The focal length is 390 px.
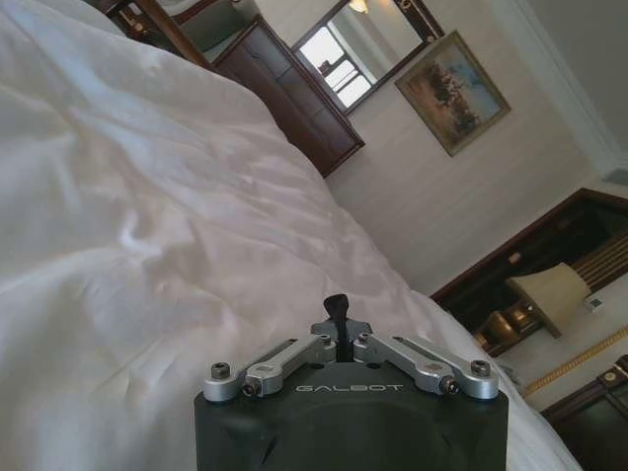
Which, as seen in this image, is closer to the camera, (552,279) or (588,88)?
(552,279)

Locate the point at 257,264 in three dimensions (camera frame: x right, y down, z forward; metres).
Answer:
(-0.064, 0.032, 0.440)

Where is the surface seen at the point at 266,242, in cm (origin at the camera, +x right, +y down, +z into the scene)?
(-6.2, 0.9, 50.7)

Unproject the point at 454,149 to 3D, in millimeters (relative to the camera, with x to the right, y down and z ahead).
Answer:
(1172, -715, 3237)

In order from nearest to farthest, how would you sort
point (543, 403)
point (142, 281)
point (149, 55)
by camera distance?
1. point (142, 281)
2. point (149, 55)
3. point (543, 403)

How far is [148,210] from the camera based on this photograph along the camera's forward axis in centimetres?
34.7

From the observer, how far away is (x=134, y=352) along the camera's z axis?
0.213m

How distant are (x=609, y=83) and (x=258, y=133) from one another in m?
2.965

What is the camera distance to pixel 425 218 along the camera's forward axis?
3414mm

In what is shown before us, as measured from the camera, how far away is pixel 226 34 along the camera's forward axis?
273.2cm

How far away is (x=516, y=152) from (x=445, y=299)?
1.387 metres

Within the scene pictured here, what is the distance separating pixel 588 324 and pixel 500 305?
3.832ft

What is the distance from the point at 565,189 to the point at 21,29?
382.5 centimetres

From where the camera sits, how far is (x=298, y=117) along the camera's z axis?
2774 mm

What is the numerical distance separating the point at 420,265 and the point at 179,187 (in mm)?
3296

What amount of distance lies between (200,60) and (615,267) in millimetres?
2587

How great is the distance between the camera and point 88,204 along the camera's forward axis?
27.4cm

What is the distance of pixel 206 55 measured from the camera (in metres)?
2.843

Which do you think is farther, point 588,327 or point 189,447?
point 588,327

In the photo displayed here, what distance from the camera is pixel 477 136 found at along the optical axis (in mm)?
3206

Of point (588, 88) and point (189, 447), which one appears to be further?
point (588, 88)

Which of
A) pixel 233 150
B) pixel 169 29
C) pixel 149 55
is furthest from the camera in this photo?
pixel 169 29

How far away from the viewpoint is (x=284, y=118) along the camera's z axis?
278.1 centimetres
